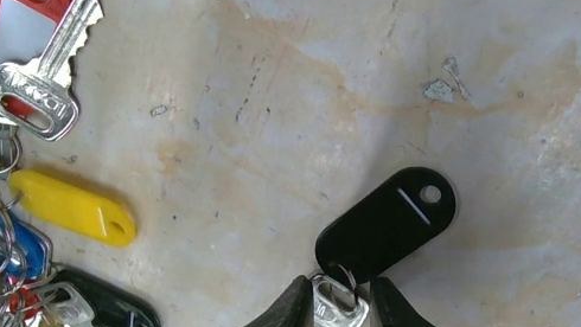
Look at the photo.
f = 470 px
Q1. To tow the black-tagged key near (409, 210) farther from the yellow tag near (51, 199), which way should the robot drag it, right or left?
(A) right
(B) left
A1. (A) right

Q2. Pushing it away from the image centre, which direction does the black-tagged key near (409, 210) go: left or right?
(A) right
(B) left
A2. (A) right

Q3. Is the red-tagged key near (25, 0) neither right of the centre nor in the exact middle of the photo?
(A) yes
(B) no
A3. (A) yes

